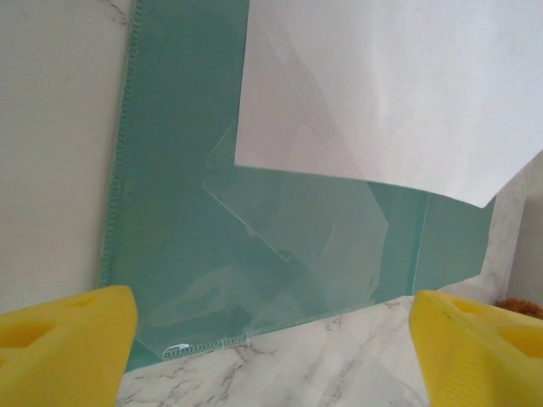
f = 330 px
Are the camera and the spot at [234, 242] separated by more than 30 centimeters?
No
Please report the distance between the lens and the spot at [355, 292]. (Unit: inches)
9
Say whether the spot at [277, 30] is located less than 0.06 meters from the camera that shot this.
No
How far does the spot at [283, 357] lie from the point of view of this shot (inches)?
7
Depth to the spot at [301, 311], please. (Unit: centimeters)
19
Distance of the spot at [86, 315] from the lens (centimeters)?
7
